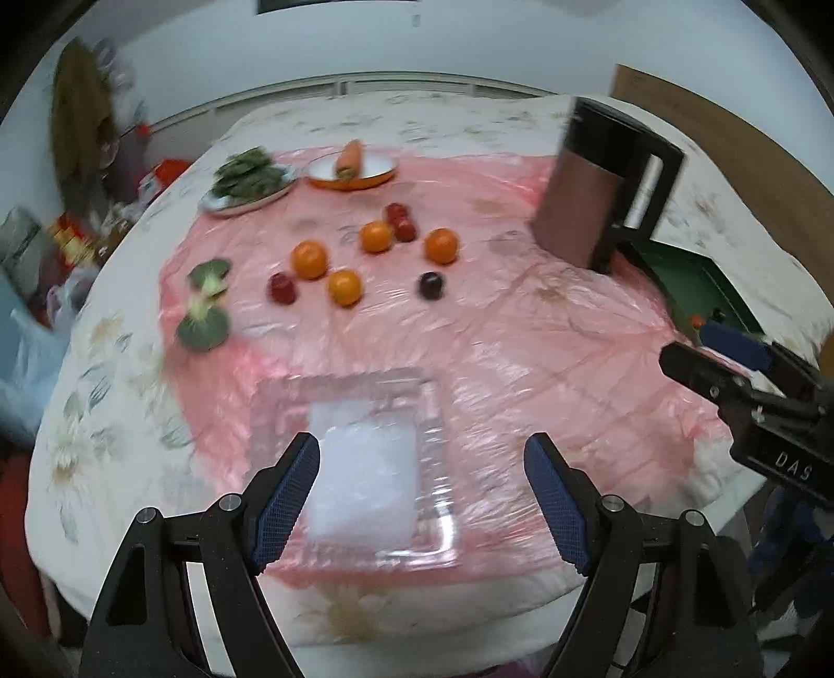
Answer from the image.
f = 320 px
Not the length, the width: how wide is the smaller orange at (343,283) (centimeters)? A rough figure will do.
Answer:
3 cm
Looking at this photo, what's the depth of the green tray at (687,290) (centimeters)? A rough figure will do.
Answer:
41 cm
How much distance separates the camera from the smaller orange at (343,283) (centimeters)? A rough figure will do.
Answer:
31 cm
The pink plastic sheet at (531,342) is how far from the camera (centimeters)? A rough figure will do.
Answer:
30 cm
